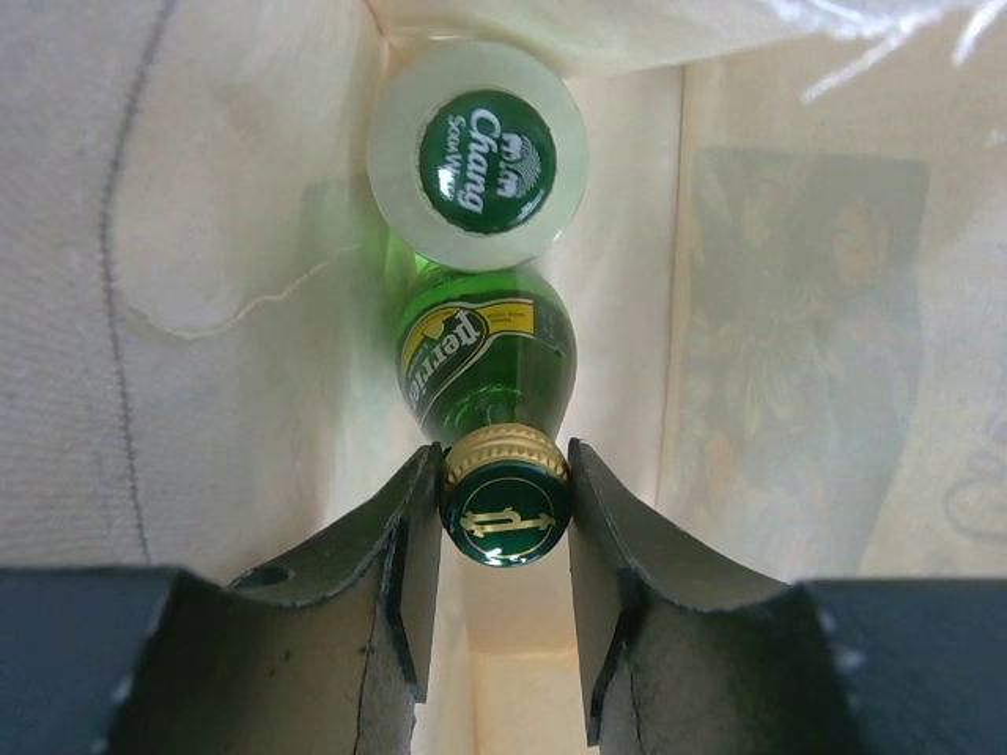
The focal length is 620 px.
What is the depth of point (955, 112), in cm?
12.8
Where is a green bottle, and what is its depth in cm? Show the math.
Position in the image: (488, 349)
Endpoints: (416, 415), (562, 415)
Apparent size = 562 − 416 = 146 px
Actual size ≈ 4.2 cm
Depth = focal length × actual size ÷ apparent size = 620 × 4.2 ÷ 146 = 17.8 cm
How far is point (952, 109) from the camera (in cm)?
12.8
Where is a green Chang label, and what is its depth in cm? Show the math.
Position in the image: (488, 150)
Endpoints: (486, 90), (486, 233)
Apparent size = 233 − 90 = 143 px
Actual size ≈ 2.6 cm
Depth = focal length × actual size ÷ apparent size = 620 × 2.6 ÷ 143 = 11.3 cm
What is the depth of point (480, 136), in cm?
11.6
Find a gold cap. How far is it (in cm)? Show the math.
Position in the image: (512, 441)
Endpoints: (446, 457), (559, 451)
Apparent size = √((559 − 446)² + (457 − 451)²) = 113 px
Actual size ≈ 2.4 cm
Depth = focal length × actual size ÷ apparent size = 620 × 2.4 ÷ 113 = 13.2 cm
